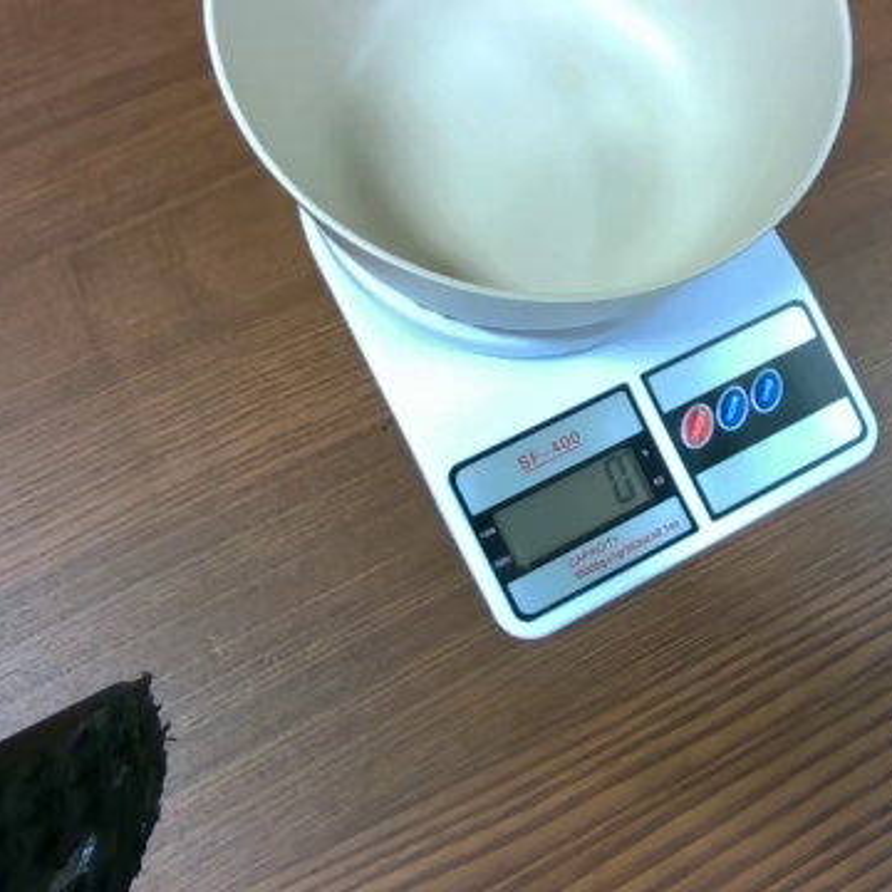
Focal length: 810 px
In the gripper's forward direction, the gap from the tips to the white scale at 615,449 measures 17.0 centimeters.
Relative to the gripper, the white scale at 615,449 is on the right.
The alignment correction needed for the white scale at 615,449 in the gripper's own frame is 2.1 centimeters right and 4.7 centimeters down.
